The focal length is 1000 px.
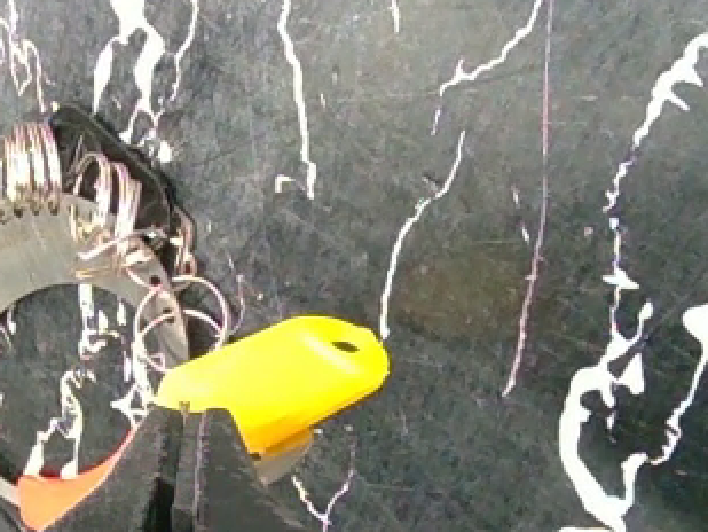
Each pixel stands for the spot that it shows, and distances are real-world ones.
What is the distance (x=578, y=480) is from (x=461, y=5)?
0.09m

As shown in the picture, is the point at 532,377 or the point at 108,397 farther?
the point at 108,397

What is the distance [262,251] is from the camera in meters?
0.21

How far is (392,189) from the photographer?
0.19m

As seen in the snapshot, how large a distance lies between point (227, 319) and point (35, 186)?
6.9 cm

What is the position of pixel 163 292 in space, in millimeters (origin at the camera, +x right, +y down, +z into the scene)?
(-45, 6, 233)

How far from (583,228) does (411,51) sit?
4.4 centimetres

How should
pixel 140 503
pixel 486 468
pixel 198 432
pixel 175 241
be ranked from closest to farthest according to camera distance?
pixel 140 503 → pixel 198 432 → pixel 486 468 → pixel 175 241

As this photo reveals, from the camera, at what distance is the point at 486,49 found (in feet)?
0.56

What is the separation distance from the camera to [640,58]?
0.517 feet

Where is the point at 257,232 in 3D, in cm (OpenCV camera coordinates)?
(-2.1, -0.7, 21.3)

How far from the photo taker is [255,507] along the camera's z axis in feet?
0.32

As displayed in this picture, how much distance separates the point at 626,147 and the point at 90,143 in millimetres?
131

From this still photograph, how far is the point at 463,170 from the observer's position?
180mm

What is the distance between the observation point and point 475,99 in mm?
176

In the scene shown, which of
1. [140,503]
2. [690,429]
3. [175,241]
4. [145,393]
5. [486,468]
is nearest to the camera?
[140,503]

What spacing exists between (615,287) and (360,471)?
0.07 m

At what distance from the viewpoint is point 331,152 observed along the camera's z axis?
19.7 centimetres

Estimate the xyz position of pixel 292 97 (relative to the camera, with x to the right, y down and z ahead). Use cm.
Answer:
(-1.3, -3.3, 20.0)

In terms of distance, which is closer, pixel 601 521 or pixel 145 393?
pixel 601 521

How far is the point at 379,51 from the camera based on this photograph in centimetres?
18.5

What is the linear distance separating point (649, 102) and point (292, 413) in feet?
0.24
